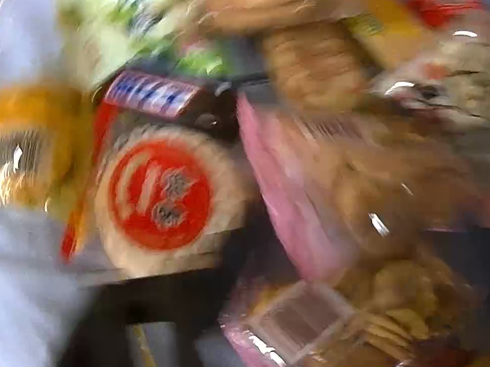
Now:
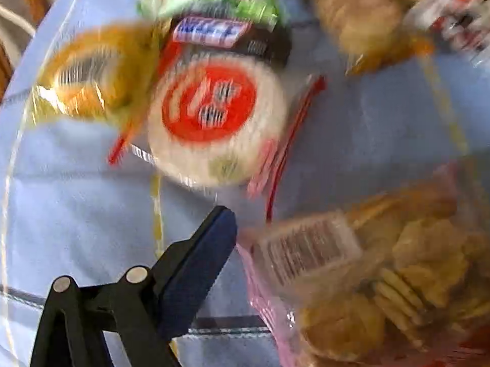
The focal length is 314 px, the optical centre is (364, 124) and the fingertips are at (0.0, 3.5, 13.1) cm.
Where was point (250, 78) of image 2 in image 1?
[202, 166]
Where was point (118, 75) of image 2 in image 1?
[54, 156]
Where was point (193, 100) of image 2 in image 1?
[143, 192]
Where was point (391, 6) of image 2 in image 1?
[350, 69]
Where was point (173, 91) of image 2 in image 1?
[119, 177]
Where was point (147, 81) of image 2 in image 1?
[87, 161]
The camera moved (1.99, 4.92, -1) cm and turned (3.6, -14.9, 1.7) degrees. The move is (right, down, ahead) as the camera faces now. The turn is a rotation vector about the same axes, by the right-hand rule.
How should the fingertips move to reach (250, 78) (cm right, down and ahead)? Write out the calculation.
Same point in image 1: (202, 166)
Lens distortion: large, but it has little effect on this depth
Corrected for the turn = (202, 166) rotated by (-3.6, 14.9, -1.7) degrees = (295, 185)
Disparity in y = 185 − 78 = 107 px
Pixels from centre = 185 − 124 = 61 px
Depth = (focal length × move down − pixels from centre × move ahead) / disparity = (314 × 4.92 − 61 × (-1)) / 107 = (1544.88 − (-61)) / 107 = 1605.88 / 107 = 15.0 cm
Right of the camera ≈ -5.8 cm
Down from the camera ≈ -2.3 cm
From the fingertips = (right, down, depth) − fingertips = (-5.8, -2.3, 15.0) − (0.0, 3.5, 13.1) = (-5.8, -5.8, 1.9) cm
Would closing now pinch that exact spot? no
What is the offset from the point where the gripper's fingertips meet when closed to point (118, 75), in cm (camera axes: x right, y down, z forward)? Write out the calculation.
Same point in image 1: (54, 156)
Lens distortion: too large to triangulate
Depth ≈ 12.0 cm
Right of the camera ≈ -12.4 cm
Down from the camera ≈ -2.5 cm
From the fingertips = (right, down, depth) − fingertips = (-12.4, -2.5, 12.0) − (0.0, 3.5, 13.1) = (-12.4, -6.0, -1.1) cm
Would closing now pinch that exact spot? no
